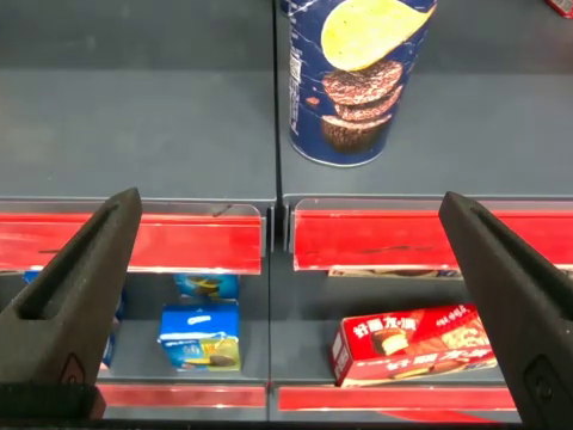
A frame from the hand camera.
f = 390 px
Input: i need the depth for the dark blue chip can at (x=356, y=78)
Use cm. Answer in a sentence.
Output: From the lens, the dark blue chip can at (x=356, y=78) is about 22.1 cm away.
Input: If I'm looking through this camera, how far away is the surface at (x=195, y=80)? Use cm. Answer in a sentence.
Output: From the lens, the surface at (x=195, y=80) is about 31.5 cm away.
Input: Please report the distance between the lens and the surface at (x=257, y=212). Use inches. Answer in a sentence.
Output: In this image, the depth of the surface at (x=257, y=212) is roughly 9.6 in.
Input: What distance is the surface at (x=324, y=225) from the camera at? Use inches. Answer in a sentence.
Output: The surface at (x=324, y=225) has a depth from the camera of 9.8 in.
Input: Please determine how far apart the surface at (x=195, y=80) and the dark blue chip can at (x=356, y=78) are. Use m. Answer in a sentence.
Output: The estimated distance from the dark blue chip can at (x=356, y=78) to the surface at (x=195, y=80) is 0.152 m.
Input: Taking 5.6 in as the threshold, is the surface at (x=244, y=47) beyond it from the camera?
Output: Yes.
